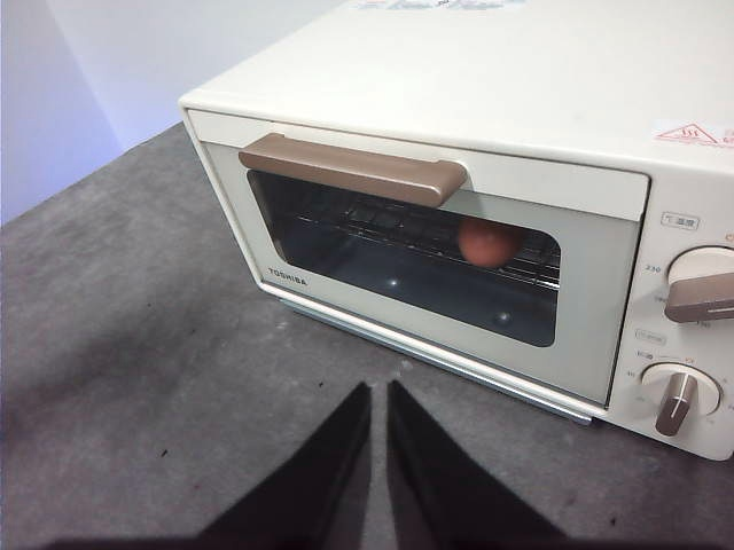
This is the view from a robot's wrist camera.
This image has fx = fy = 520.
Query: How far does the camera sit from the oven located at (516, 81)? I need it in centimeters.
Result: 27.5cm
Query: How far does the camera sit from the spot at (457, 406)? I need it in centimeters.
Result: 36.9cm
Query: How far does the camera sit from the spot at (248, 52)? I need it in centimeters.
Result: 79.6cm
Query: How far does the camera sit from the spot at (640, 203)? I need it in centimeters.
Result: 21.4cm
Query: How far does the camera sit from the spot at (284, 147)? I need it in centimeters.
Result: 29.7cm
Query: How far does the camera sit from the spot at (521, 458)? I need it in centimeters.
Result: 33.2cm
